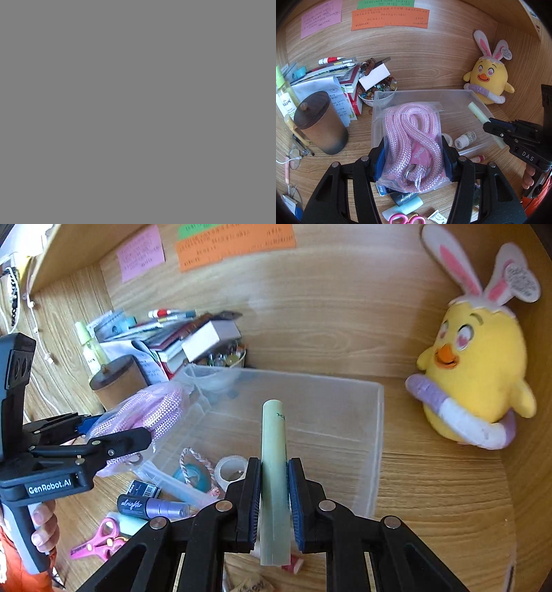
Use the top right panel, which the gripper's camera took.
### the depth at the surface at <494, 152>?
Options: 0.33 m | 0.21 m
0.21 m

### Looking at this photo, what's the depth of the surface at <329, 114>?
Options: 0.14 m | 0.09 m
0.14 m

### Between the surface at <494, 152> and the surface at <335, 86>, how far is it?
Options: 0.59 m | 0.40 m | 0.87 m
0.40 m

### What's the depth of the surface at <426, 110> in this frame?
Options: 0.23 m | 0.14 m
0.14 m

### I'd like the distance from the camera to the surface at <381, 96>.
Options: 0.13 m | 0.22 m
0.22 m

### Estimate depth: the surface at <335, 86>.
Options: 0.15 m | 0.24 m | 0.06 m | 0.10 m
0.15 m

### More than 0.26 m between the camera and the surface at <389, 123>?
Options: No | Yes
No

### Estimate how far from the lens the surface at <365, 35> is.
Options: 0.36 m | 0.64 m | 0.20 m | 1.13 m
0.20 m

